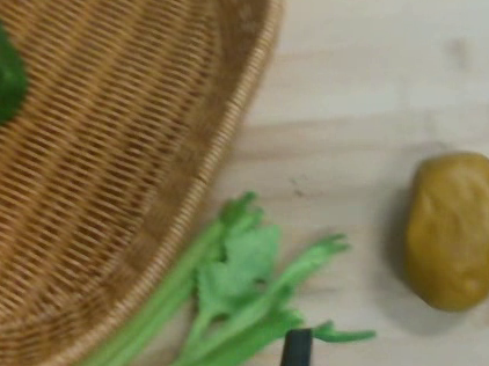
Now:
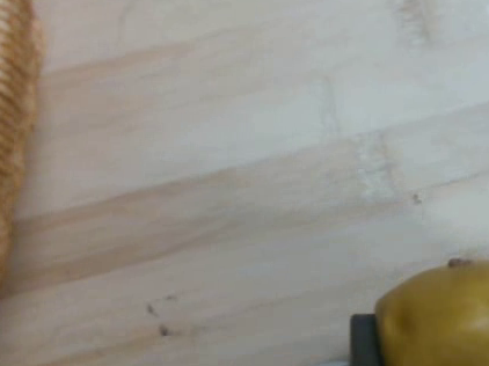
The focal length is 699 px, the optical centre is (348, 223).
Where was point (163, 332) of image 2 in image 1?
[297, 193]
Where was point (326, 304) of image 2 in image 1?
[383, 193]
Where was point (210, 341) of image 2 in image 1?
[320, 202]
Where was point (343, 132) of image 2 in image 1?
[406, 107]
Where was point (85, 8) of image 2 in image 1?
[281, 26]
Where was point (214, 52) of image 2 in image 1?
[345, 57]
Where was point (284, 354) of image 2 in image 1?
[357, 215]
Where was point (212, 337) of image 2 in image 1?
[322, 200]
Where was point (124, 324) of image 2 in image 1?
[278, 186]
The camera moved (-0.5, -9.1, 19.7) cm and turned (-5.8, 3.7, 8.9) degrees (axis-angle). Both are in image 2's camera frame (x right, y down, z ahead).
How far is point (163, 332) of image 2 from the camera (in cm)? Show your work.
In image 1: (297, 193)
Lens distortion: small
Corrected for the turn = (297, 193) rotated by (5.8, -3.7, -8.9) degrees = (241, 133)
Parallax in y = 133 − 332 = -199 px
Pixels from centre = 133 − 223 = -90 px
Depth = (focal length × move down − pixels from centre × move ahead) ÷ parallax = (699 × (-9.1) − (-90) × 19.7) ÷ (-199) = (-6360.9 − (-1773)) ÷ (-199) = -4587.9 ÷ (-199) = 23.1 cm
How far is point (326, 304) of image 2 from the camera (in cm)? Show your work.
In image 1: (383, 193)
Lens distortion: small
Corrected for the turn = (383, 193) rotated by (5.8, -3.7, -8.9) degrees = (327, 120)
Parallax in y = 120 − 304 = -184 px
Pixels from centre = 120 − 223 = -103 px
Depth = (focal length × move down − pixels from centre × move ahead) ÷ parallax = (699 × (-9.1) − (-103) × 19.7) ÷ (-184) = (-6360.9 − (-2029.1)) ÷ (-184) = -4331.8 ÷ (-184) = 23.5 cm
